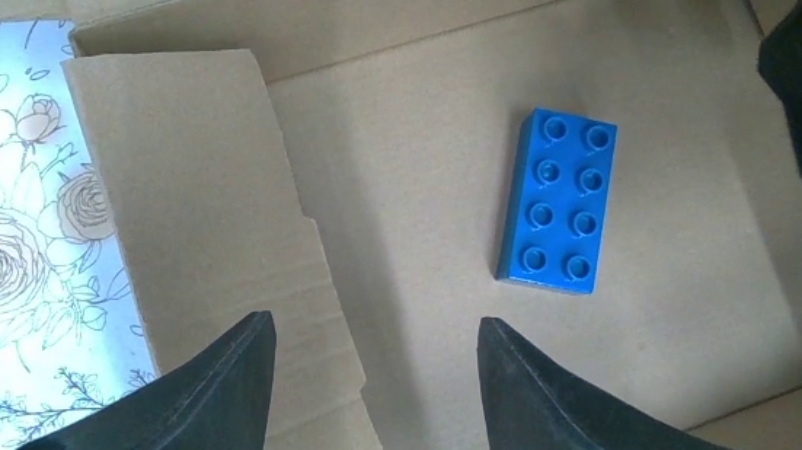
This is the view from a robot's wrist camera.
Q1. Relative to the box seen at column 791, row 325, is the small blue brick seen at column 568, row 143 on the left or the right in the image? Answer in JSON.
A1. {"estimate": "left"}

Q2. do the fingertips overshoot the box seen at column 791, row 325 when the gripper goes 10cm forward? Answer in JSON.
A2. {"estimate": true}

